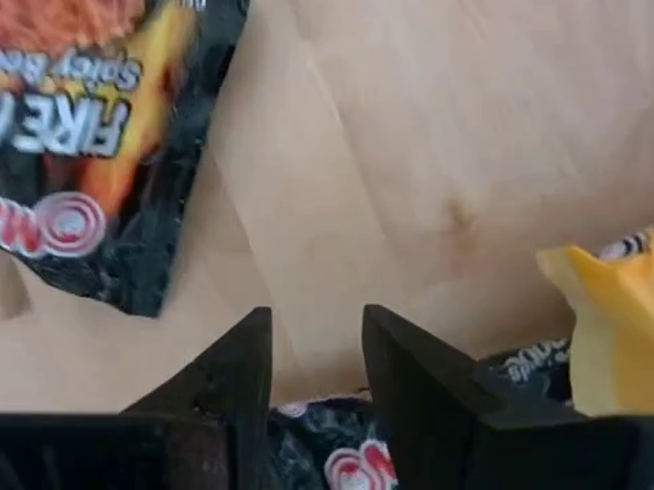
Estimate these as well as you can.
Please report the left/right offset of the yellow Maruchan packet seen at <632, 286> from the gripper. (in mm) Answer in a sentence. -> Relative to the jaws, the side-to-side position of the yellow Maruchan packet seen at <632, 286> is 64 mm to the right.
